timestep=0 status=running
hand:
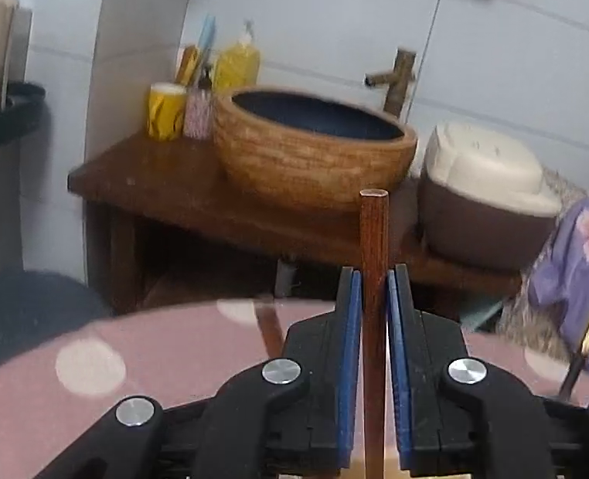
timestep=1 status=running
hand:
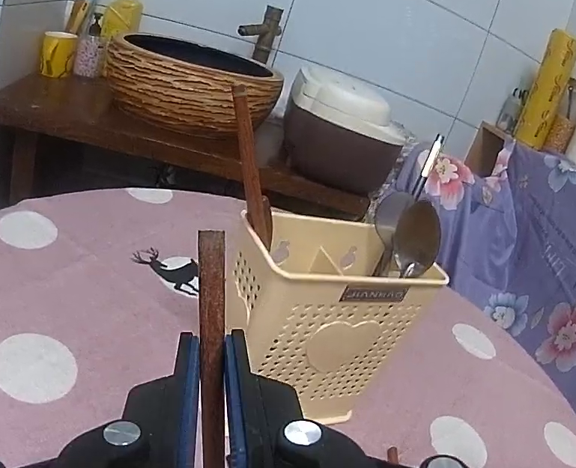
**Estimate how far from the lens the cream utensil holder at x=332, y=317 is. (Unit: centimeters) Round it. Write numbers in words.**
twenty-eight centimetres

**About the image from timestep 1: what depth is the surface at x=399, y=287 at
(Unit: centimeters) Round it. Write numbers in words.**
twenty-nine centimetres

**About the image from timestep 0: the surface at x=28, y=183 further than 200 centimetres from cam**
no

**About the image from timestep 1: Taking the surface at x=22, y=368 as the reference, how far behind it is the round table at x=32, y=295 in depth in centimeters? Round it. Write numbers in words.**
seven centimetres

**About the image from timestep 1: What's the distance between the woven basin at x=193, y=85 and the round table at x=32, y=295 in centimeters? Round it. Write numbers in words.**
fifty-four centimetres

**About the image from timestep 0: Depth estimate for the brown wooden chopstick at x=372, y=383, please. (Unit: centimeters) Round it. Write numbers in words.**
twelve centimetres

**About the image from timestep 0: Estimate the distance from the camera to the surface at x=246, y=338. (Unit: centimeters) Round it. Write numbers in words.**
fifty centimetres

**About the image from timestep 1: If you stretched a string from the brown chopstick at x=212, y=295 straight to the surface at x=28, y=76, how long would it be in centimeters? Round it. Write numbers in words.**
one hundred five centimetres

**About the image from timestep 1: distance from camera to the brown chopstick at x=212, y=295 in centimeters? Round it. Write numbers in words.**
twelve centimetres

